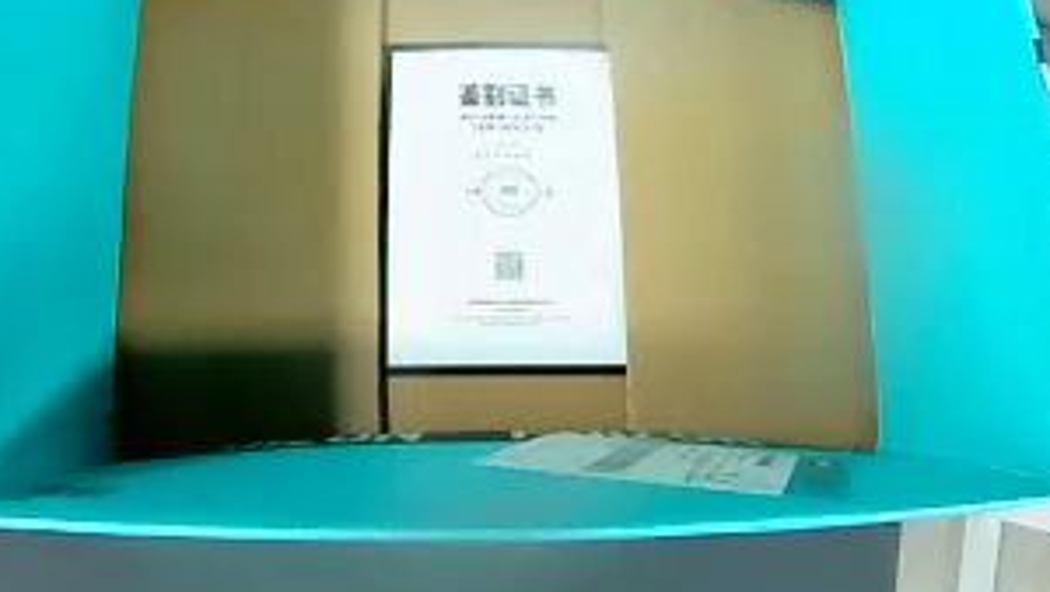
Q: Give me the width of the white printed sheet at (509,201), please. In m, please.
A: 0.112 meters.
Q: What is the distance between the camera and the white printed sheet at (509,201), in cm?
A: 34.8 centimeters.
